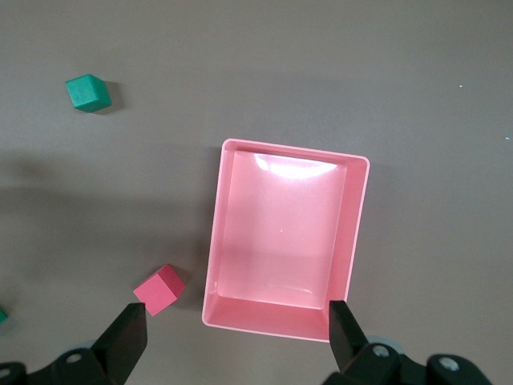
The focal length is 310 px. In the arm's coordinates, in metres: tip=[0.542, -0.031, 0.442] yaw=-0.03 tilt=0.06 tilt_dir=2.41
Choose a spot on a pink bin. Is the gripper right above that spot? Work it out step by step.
Pink bin: pixel (289, 202)
Spot straight below the gripper: (261, 206)
Offset right in the picture ≈ 0.055 m
Offset up in the picture ≈ 0.008 m
Picture right, in the arm's axes = (cos(yaw), sin(yaw)) = (cos(-0.03), sin(-0.03)) = (1.000, -0.030)
Picture up, in the arm's axes = (-sin(yaw), cos(yaw)) = (0.030, 1.000)
Move = offset right × picture right + offset up × picture up = 0.055 × (1.000, -0.030) + 0.008 × (0.030, 1.000) = (0.055, 0.006) m
Goal = tip + move = (0.542, -0.031) + (0.055, 0.006) = (0.597, -0.025) m
Distance to move = √(0.055² + 0.006²) = 0.055 m
Lined up (within 0.02 m)? 0.055 ≥ 0.02, so no
